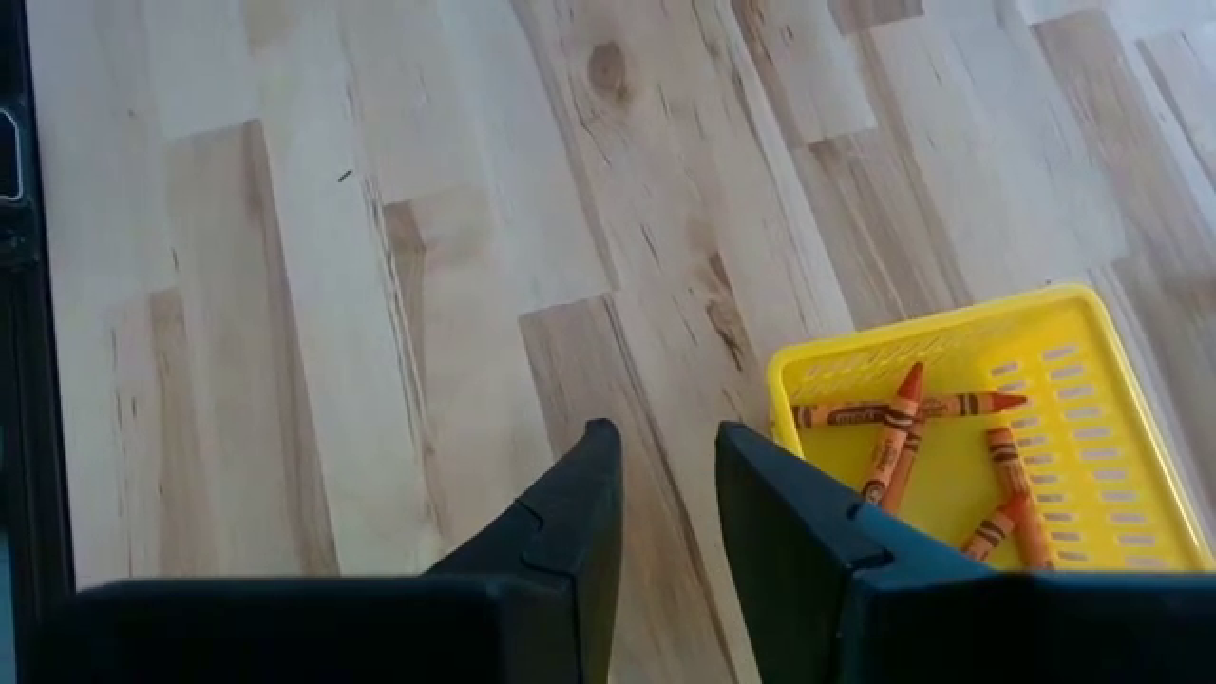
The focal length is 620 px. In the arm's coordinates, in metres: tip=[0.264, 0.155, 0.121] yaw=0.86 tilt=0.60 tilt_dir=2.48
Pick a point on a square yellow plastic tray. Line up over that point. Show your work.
Square yellow plastic tray: pixel (836, 371)
Going straight down, the gripper lands at: (659, 471)
Error right in the picture ≈ 0.059 m
Error up in the picture ≈ 0.032 m
Picture right, in the arm's axes = (cos(yaw), sin(yaw)) = (cos(0.86), sin(0.86)) = (0.652, 0.758)
Picture up, in the arm's axes = (-sin(yaw), cos(yaw)) = (-0.758, 0.652)
Move = error right × picture right + error up × picture up = 0.059 × (0.652, 0.758) + 0.032 × (-0.758, 0.652) = (0.014, 0.066) m
Target = tip + move = (0.264, 0.155) + (0.014, 0.066) = (0.278, 0.221) m
Length of the move = √(0.014² + 0.066²) = 0.067 m
Already lined up (within 0.02 m)? 0.067 ≥ 0.02, so no
